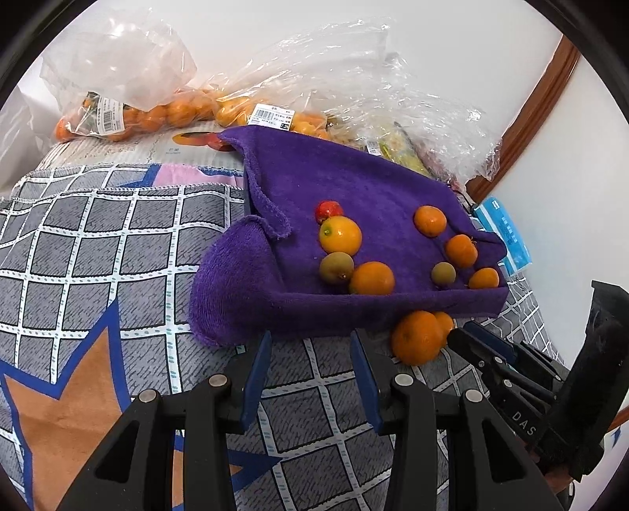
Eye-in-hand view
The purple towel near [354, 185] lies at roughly 0.278 m from the camera.
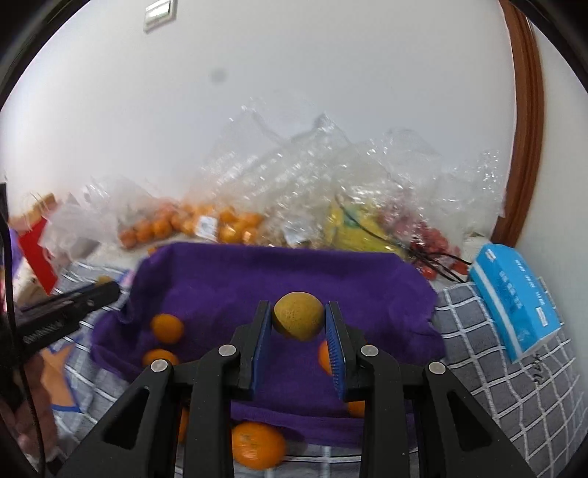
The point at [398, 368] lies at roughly 0.064 m from the camera.
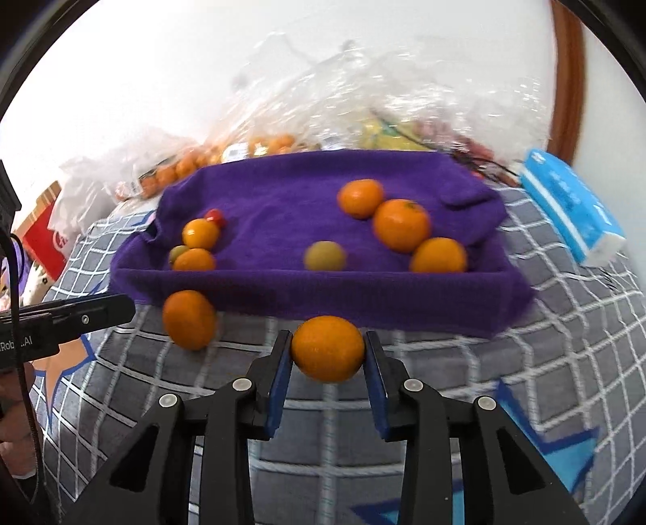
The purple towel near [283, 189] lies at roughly 0.288 m from the camera.
